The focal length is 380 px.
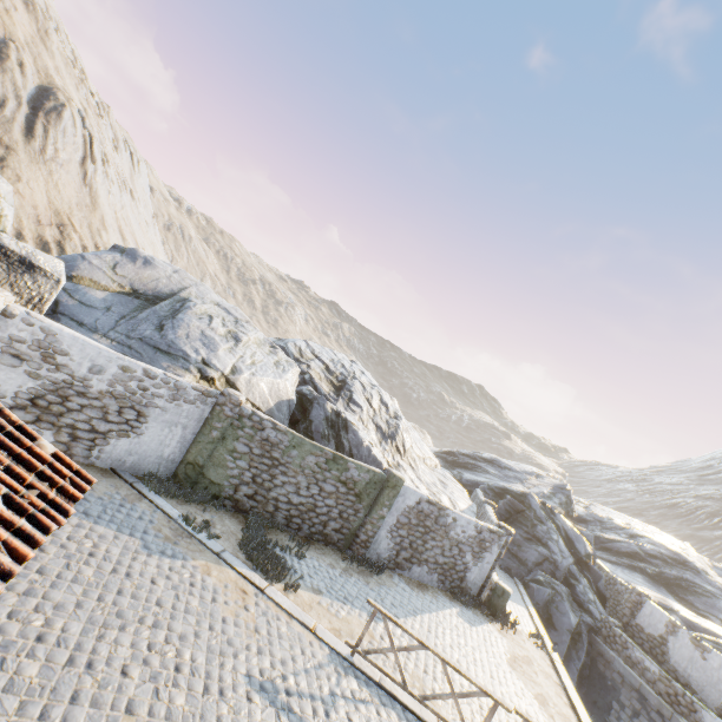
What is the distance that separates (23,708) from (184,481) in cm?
679

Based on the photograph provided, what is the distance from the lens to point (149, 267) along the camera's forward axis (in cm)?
1575

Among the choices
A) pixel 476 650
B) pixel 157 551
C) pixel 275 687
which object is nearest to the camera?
pixel 275 687

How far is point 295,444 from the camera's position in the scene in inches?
483

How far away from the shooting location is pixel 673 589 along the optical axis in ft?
87.1

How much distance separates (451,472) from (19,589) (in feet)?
98.3

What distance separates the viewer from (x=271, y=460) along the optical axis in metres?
12.1

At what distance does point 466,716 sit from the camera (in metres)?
8.58

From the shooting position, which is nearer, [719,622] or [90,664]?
[90,664]

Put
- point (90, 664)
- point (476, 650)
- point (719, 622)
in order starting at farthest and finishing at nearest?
point (719, 622) → point (476, 650) → point (90, 664)

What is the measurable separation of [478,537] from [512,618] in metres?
4.22

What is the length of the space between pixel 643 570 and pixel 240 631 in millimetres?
31761

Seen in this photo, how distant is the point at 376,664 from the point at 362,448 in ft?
26.2

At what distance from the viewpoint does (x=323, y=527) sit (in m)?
12.9

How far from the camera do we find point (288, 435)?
39.9 ft

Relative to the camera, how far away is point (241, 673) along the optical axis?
6.62 m

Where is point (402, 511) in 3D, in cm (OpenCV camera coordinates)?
(153, 548, 1375)

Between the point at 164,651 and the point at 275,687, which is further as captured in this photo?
the point at 275,687

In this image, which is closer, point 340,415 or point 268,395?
point 268,395

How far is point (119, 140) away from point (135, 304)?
63.4m

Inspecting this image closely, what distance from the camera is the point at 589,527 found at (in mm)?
30956

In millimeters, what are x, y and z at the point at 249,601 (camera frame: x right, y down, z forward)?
(-2464, 5315, 8422)

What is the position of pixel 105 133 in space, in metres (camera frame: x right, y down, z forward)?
(-27.66, -24.59, 41.21)
